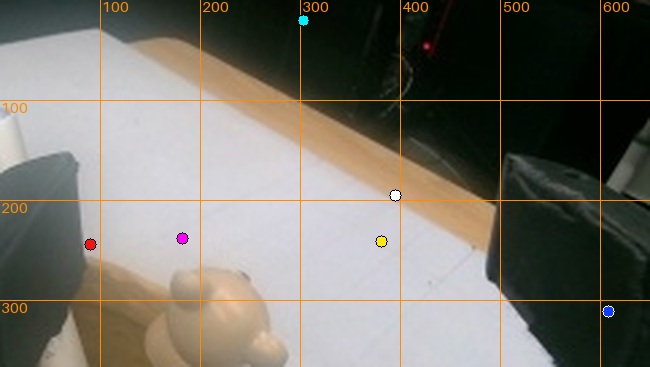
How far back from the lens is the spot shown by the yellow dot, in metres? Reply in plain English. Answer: Seen from the camera, the spot shown by the yellow dot lies at a depth of 0.362 m.
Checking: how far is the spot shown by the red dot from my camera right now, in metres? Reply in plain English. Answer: In camera coordinates, the spot shown by the red dot has a depth of 0.292 m.
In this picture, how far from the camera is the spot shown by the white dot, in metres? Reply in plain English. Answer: The spot shown by the white dot sits 0.440 m from the camera.
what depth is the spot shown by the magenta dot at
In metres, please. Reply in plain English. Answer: The camera's distance to the spot shown by the magenta dot comes out to 0.315 m.
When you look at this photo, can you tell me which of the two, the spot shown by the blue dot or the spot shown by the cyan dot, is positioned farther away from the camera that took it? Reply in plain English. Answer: Between the spot shown by the blue dot and the spot shown by the cyan dot, the greater distance from the camera belongs to the spot shown by the cyan dot.
